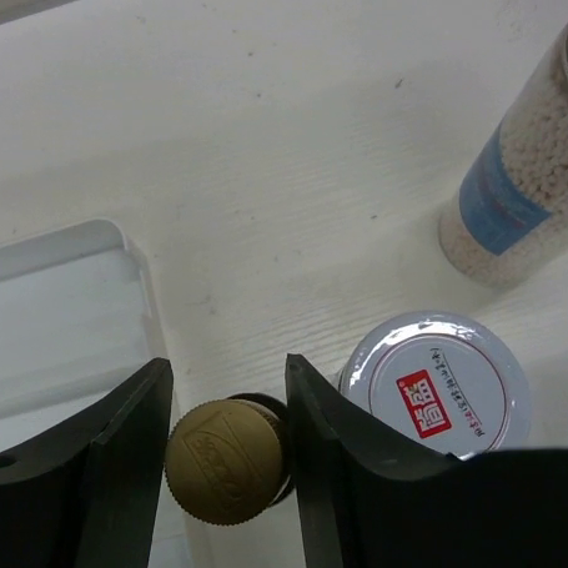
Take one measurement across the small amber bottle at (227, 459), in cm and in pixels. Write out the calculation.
Actual span ≈ 2.6 cm
Endpoints: (223, 400), (233, 524)
Span in the image = √((233 - 223)² + (524 - 400)²) = 124 px
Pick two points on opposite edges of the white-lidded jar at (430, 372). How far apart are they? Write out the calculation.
Actual span ≈ 5.9 cm
Endpoints: (368, 333), (528, 433)
Span in the image = √((528 - 368)² + (433 - 333)²) = 189 px
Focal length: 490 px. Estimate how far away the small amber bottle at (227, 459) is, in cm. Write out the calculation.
Distance = focal length · actual span / span in the image = 490 · 2.6 / 124 = 10.3 cm
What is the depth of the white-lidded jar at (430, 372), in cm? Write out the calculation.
Distance = focal length · actual span / span in the image = 490 · 5.9 / 189 = 15.3 cm
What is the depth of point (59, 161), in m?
0.312
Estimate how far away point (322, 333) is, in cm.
26.7
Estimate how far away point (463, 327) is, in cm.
16.7
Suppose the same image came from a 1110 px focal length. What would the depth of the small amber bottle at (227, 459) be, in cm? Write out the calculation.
Distance = focal length · actual span / span in the image = 1110 · 2.6 / 124 = 23.3 cm
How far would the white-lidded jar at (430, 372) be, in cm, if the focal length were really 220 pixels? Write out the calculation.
Distance = focal length · actual span / span in the image = 220 · 5.9 / 189 = 6.9 cm
